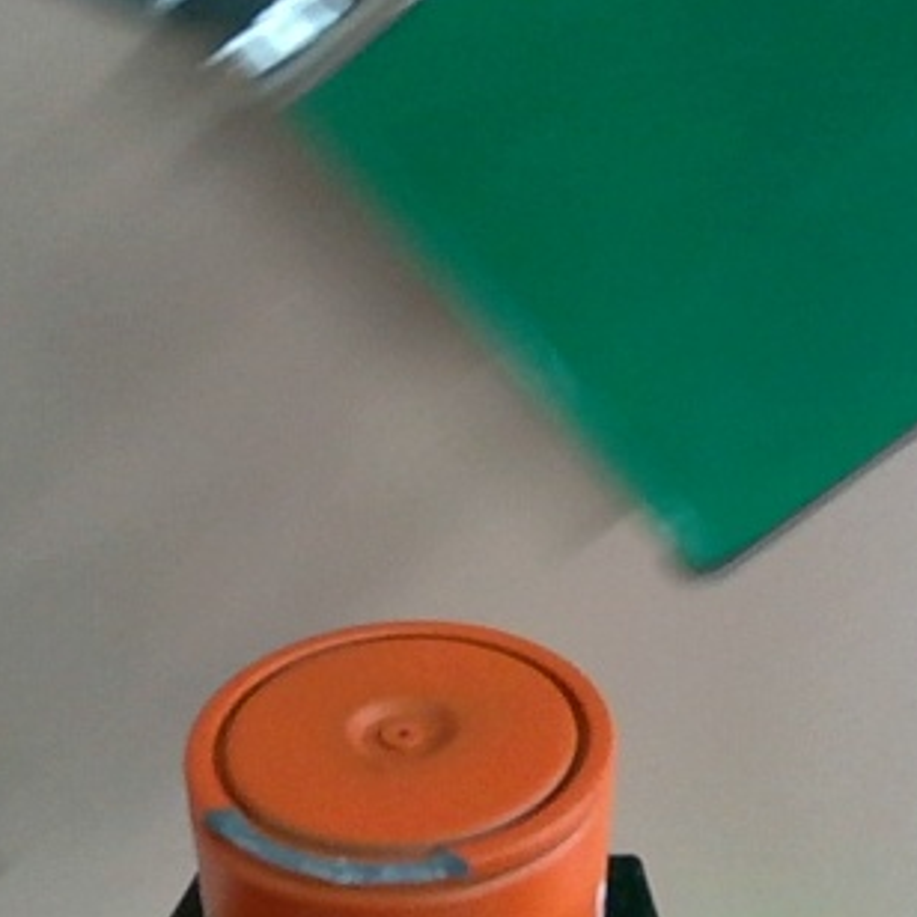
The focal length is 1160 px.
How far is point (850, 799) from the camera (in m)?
0.452
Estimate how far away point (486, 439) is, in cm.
33.4
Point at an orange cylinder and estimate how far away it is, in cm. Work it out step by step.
Location: (397, 781)
Edges: (203, 903), (599, 903)
Apparent span = 599 − 203 = 396 px
Physical span ≈ 3.9 cm
Depth = focal length × physical span / apparent span = 1160 × 3.9 / 396 = 11.4 cm
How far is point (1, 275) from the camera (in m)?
0.280
